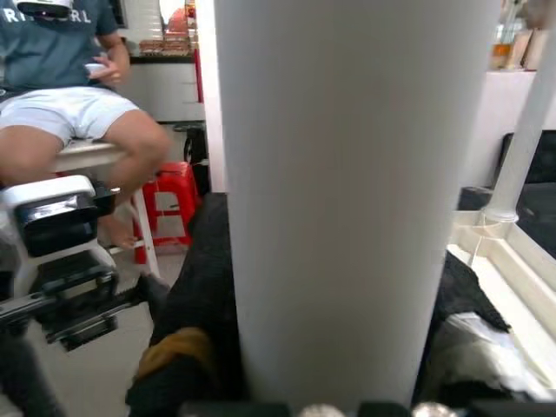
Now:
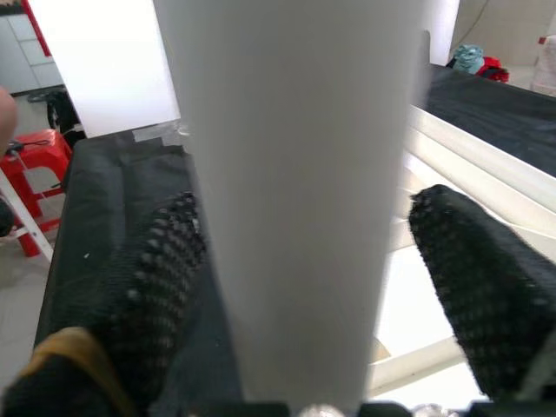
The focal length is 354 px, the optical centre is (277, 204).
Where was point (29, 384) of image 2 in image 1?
on the gripper
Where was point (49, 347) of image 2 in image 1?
on the gripper
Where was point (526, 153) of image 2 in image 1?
out of view
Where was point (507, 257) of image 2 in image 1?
on the gripper
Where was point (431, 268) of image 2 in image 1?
on the gripper
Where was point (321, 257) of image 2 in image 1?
out of view
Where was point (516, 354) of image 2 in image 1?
on the gripper
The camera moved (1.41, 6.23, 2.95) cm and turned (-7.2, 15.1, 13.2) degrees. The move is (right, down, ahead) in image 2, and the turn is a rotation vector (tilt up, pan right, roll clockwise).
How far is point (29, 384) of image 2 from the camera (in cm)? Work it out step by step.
In image 1: it moves with the camera, so can't triangulate
Estimated depth ≈ 5.6 cm
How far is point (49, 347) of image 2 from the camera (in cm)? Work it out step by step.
In image 1: it moves with the camera, so can't triangulate
Estimated depth ≈ 5.9 cm
